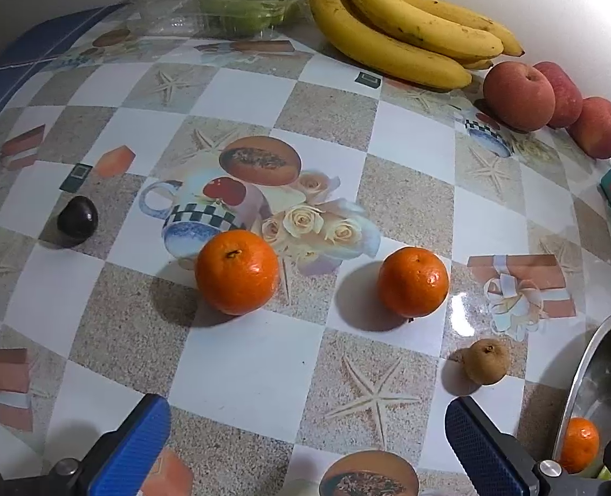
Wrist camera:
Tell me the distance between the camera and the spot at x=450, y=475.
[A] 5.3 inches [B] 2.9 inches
A
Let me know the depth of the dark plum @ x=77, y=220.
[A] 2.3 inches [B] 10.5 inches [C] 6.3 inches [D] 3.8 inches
C
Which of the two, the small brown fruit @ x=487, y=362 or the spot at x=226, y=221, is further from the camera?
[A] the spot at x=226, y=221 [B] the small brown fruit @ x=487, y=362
A
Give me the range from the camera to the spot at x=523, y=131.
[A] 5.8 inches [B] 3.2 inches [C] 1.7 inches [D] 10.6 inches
D
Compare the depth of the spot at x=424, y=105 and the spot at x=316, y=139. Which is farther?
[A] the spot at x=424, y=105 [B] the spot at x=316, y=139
A
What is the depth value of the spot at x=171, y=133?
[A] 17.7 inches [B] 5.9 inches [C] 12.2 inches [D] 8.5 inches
D
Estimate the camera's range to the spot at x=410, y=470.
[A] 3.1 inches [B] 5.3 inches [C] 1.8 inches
B
